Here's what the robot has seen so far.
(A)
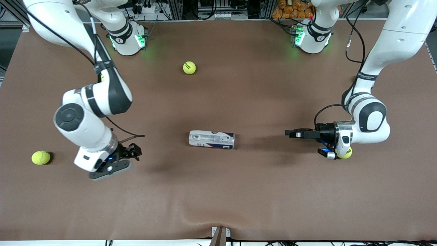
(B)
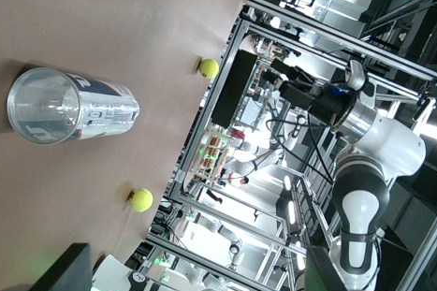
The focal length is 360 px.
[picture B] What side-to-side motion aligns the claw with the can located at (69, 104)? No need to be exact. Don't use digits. fourteen centimetres to the left
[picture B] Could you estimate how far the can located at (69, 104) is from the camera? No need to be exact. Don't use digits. thirty-six centimetres
